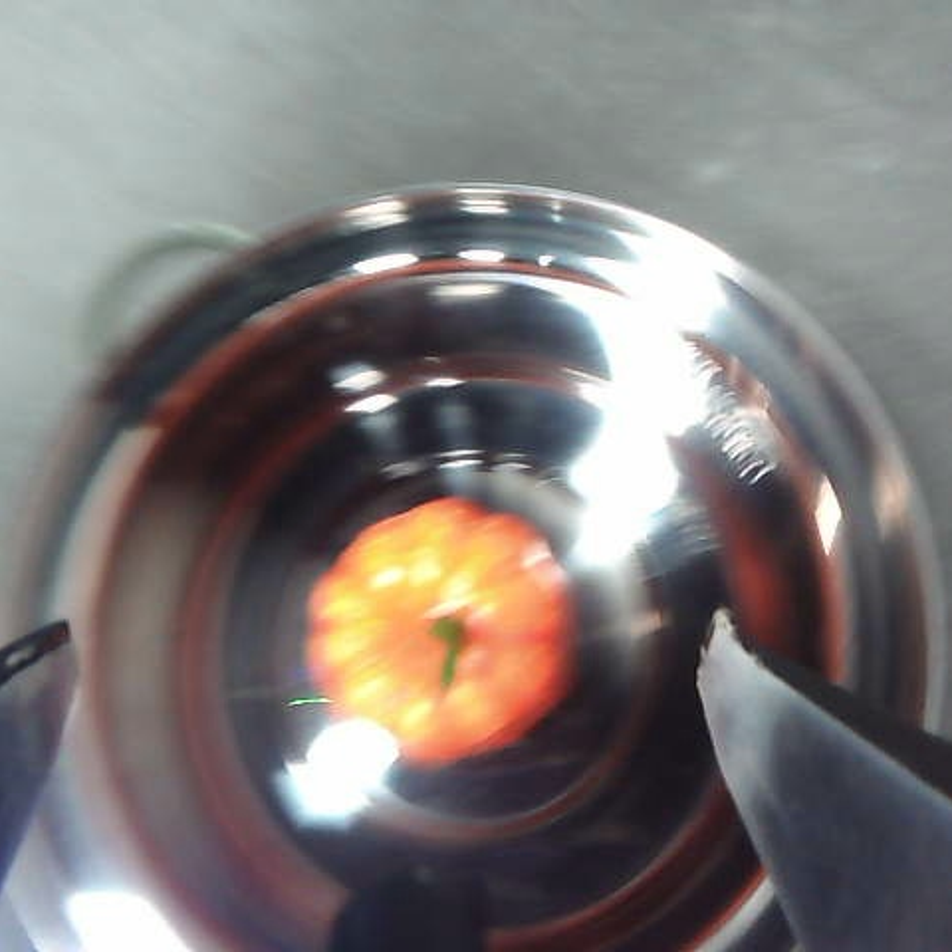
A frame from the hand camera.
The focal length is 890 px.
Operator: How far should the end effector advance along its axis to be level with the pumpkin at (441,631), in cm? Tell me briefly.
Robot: Approximately 9.9 centimeters.
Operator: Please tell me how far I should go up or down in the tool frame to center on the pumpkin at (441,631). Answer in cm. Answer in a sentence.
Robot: You'd move 5.8 centimeters down.
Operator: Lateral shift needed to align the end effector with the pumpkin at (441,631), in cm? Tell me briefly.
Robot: 1.4 centimeters to the right.
